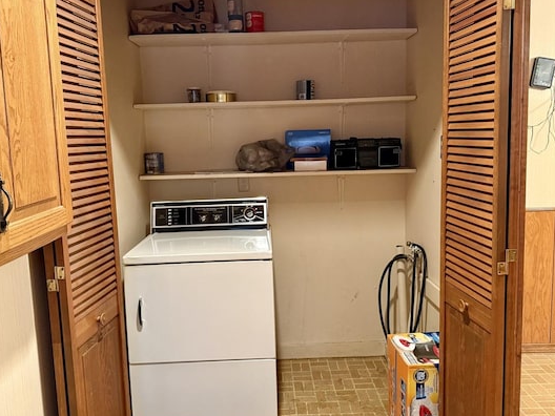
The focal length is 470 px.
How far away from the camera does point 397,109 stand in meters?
3.23

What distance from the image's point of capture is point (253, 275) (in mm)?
2420

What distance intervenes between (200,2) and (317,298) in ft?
7.15

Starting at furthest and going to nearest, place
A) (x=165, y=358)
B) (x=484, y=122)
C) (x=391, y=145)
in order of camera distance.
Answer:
(x=391, y=145) → (x=165, y=358) → (x=484, y=122)

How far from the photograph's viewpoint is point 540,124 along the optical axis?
3.13 m

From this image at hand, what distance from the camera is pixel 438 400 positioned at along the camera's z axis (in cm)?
211

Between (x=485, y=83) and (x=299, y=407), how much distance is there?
2098 mm

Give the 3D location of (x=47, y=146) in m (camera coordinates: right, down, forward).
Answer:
(-0.63, -0.17, 1.26)

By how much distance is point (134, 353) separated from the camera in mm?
2455

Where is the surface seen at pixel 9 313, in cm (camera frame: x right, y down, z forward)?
(-84, 33, 146)

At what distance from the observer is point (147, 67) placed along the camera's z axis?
3.15 meters

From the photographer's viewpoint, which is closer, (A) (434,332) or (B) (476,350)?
(B) (476,350)

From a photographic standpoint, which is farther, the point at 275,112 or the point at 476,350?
the point at 275,112

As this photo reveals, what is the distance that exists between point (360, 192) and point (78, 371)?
219cm

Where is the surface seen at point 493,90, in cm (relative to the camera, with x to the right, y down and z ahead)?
(71, -38, 155)

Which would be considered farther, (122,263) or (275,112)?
(275,112)

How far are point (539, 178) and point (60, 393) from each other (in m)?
3.06

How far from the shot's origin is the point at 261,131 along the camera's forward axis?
3243 millimetres

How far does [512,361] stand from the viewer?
1658mm

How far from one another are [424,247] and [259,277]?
1.09 meters

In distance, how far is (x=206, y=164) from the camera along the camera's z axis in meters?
3.26

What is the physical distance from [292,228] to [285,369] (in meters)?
0.97

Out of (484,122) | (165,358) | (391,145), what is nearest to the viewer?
(484,122)
